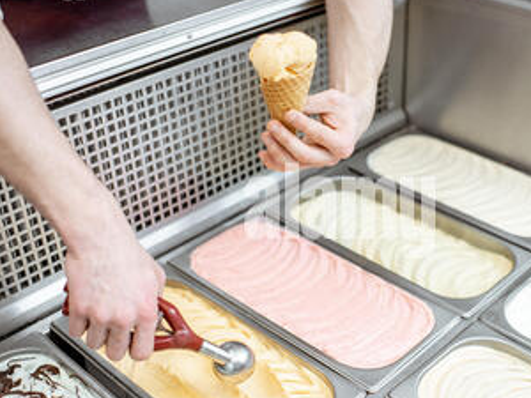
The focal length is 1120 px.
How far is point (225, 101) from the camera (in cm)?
121.3
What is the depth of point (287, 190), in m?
1.339
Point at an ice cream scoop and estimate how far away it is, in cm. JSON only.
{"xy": [190, 340], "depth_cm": 101.1}
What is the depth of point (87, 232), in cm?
91.4
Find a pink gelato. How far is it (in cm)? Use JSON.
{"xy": [314, 294], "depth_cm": 119.3}
